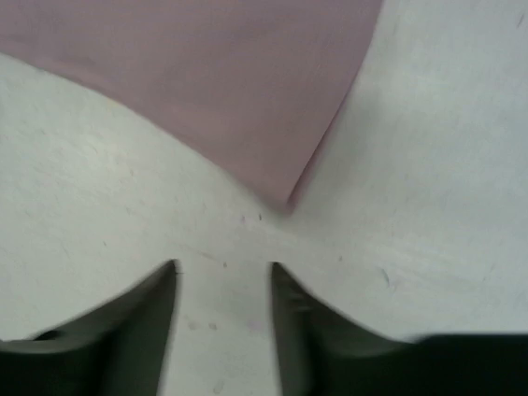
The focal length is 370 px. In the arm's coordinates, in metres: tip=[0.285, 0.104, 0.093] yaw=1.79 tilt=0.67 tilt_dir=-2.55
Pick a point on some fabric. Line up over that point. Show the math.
Fabric: at (245, 78)
Going straight down, the gripper lands at: (265, 223)
Offset right in the image ≈ -0.013 m
Offset up in the image ≈ 0.083 m
Image right, in the arm's axes = (cos(yaw), sin(yaw)) = (cos(1.79), sin(1.79)) = (-0.217, 0.976)
Image up, in the arm's axes = (-sin(yaw), cos(yaw)) = (-0.976, -0.217)
Move = offset right · image right + offset up · image up = -0.013 · (-0.217, 0.976) + 0.083 · (-0.976, -0.217) = (-0.078, -0.031) m
Target = tip + move = (0.285, 0.104) + (-0.078, -0.031) = (0.207, 0.073) m
Distance to move = √((-0.078)² + (-0.031)²) = 0.084 m
Lined up before moving (within 0.02 m)? 0.084 ≥ 0.02, so no
